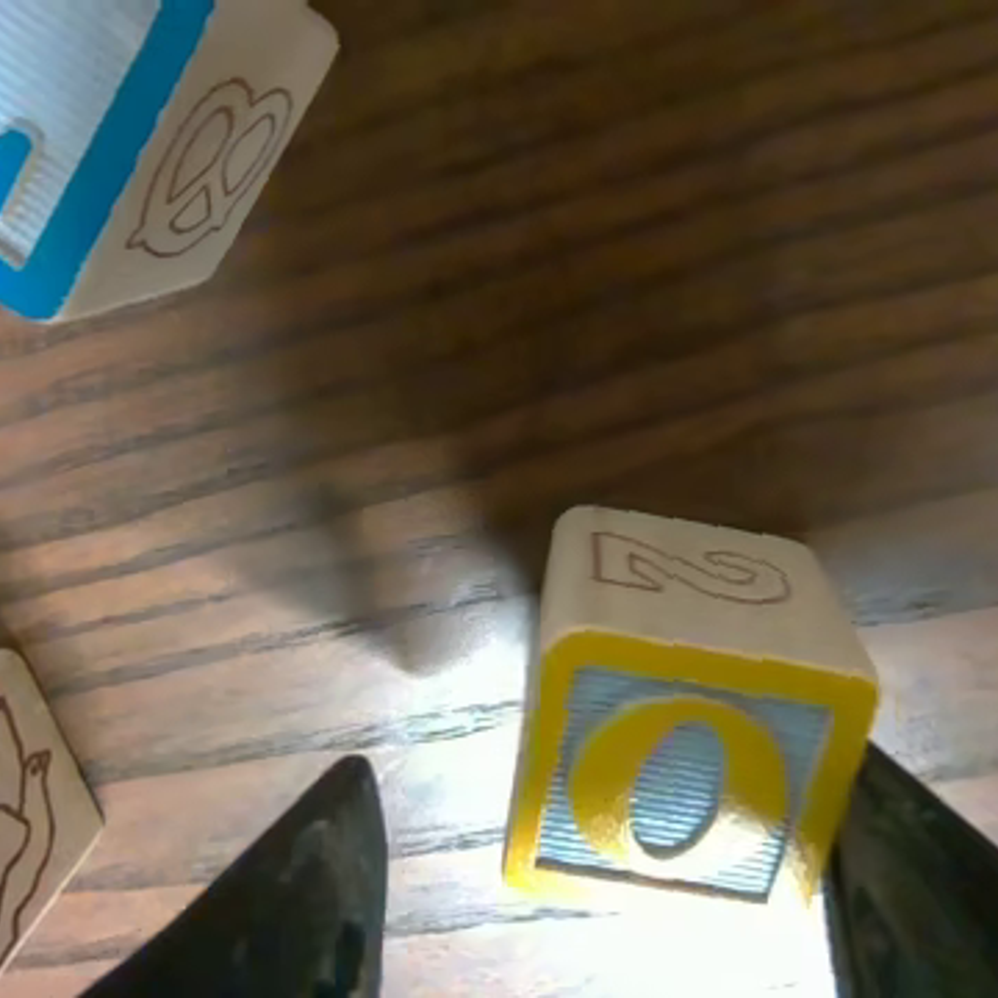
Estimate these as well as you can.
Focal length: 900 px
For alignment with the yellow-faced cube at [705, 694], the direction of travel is right.
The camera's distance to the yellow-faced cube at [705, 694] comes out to 7.9 centimeters.
